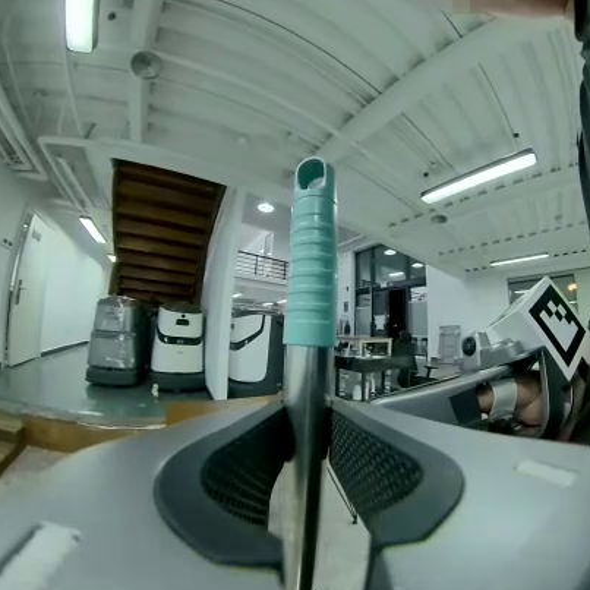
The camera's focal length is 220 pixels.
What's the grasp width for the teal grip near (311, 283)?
0.02m
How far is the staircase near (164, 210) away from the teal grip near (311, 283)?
About 2.97m, straight-line.
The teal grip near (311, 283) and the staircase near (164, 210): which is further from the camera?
The staircase lies farther out.
